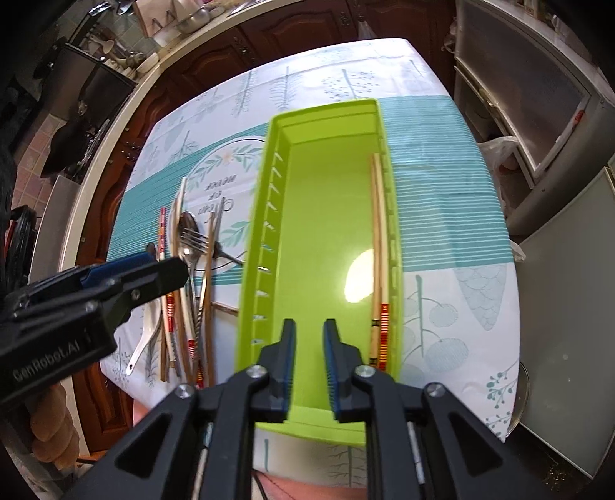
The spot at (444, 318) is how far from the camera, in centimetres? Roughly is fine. 16cm
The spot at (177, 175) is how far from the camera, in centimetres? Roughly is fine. 33cm
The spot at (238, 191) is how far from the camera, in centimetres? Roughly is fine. 27cm
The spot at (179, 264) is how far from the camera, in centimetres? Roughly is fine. 12cm
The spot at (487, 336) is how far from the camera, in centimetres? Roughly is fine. 15cm
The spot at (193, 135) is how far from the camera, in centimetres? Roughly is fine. 36cm
